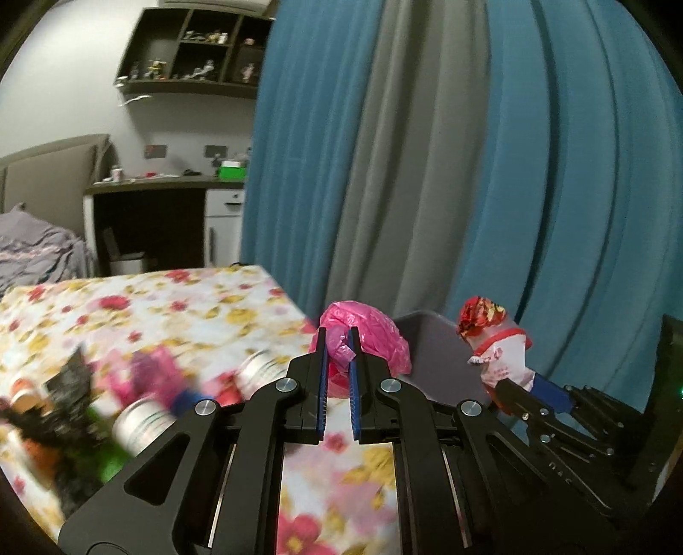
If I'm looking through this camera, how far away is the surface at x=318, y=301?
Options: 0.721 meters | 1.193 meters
0.721 meters
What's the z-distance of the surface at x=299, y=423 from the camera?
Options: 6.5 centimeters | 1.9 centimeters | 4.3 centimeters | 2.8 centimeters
6.5 centimeters
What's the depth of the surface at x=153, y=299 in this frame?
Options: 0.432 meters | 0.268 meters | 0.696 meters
0.432 meters
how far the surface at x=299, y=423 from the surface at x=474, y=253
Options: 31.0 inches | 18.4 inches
18.4 inches
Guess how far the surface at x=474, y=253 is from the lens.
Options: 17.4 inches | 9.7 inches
17.4 inches
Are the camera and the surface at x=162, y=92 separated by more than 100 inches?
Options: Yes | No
No
